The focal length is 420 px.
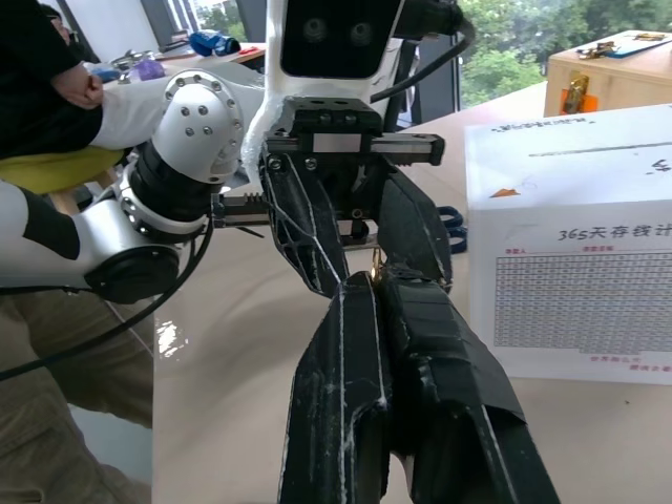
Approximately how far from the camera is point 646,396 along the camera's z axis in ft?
0.869

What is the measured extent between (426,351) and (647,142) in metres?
0.261

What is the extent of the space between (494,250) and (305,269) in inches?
6.04

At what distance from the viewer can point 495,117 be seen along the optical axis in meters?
0.654

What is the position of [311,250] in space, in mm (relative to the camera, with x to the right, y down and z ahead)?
(-5, -1, 120)

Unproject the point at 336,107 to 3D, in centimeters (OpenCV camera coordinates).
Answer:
(0.3, -5.9, 16.7)

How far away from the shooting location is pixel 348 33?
150mm

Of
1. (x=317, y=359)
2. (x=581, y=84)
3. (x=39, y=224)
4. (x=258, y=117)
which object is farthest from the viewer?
(x=581, y=84)

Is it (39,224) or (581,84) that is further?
(581,84)

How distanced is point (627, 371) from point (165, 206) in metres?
0.324

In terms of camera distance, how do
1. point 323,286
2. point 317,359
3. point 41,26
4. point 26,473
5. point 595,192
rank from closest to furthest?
point 317,359, point 323,286, point 595,192, point 26,473, point 41,26

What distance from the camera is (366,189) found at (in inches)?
6.83

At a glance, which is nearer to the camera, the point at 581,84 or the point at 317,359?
the point at 317,359

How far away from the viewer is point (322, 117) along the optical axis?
161mm

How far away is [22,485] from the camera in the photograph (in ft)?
1.885

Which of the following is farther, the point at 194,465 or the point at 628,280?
the point at 194,465

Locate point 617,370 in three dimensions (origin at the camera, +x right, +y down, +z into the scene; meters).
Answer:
(0.188, 0.077, 0.266)

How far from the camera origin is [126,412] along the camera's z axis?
814mm

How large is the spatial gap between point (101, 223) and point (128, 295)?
58 millimetres

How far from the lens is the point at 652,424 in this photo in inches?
9.93

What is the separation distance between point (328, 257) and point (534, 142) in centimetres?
22.0

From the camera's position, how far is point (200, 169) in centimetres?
26.3

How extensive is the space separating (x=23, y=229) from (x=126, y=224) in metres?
0.059
